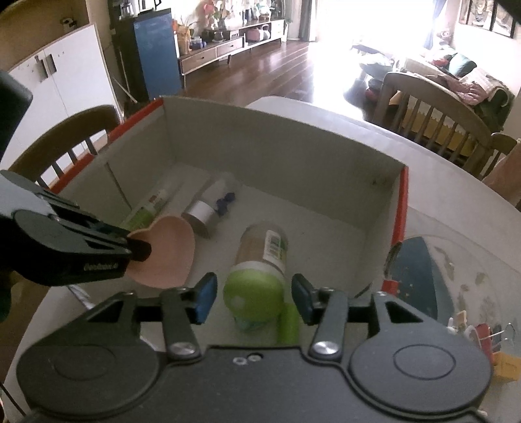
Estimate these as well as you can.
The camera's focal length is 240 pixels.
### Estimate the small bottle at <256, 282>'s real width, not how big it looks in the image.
40 mm

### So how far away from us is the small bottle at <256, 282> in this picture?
163 mm

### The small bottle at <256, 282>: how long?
94 mm

